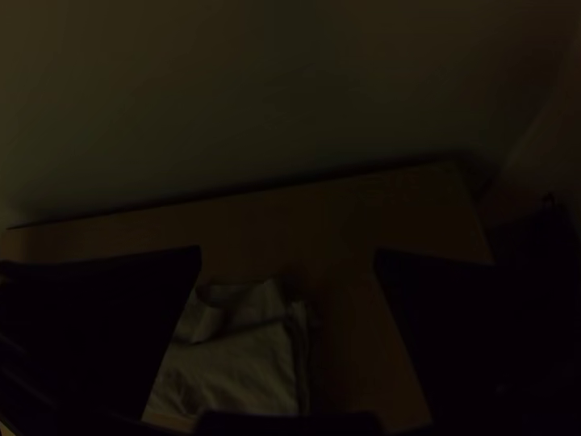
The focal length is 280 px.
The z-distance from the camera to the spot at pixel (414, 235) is 38 centimeters.
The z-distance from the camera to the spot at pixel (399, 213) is 40 centimeters.
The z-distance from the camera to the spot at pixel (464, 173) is 56 centimeters.
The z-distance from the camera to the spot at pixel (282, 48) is 26 centimeters.
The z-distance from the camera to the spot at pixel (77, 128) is 31 centimeters.
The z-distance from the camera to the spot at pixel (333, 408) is 30 centimeters.
